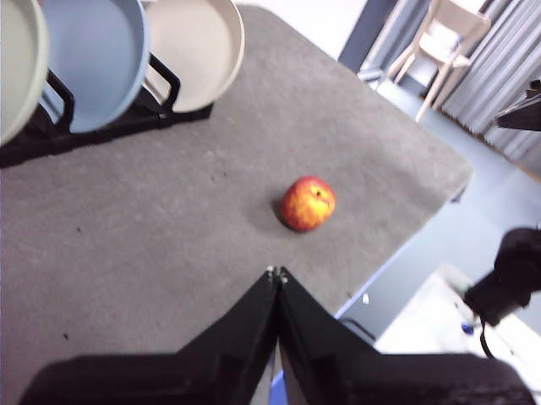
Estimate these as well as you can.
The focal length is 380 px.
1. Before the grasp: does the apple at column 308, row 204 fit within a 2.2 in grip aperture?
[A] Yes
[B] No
[B] No
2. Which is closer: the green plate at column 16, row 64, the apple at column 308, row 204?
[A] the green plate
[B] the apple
[A] the green plate
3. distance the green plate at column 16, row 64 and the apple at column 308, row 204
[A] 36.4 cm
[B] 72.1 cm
[A] 36.4 cm
